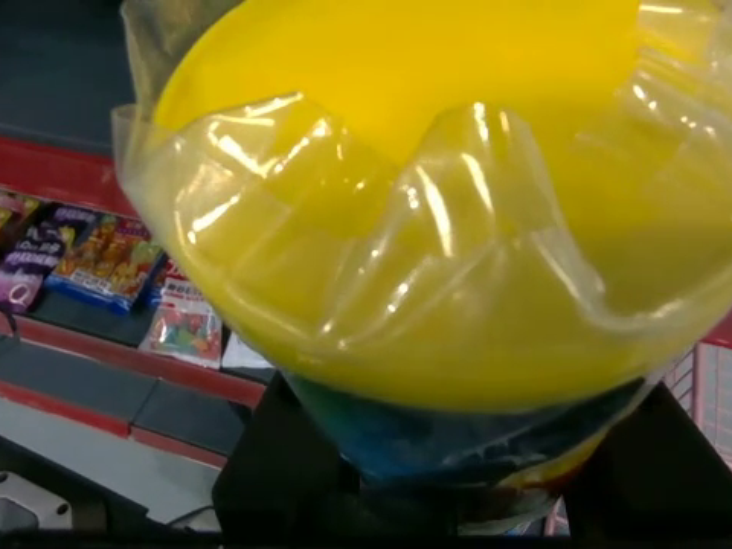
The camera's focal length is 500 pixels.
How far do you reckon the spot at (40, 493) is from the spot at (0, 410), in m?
Close to 1.025 metres.

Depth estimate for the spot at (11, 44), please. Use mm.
It's about 460 millimetres away.

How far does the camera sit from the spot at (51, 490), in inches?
16.0 inches from the camera.

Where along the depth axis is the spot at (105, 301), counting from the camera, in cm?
Roughly 78.2 centimetres.

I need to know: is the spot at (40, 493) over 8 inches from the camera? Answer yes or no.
Yes

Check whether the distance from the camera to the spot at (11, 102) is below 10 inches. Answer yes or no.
No

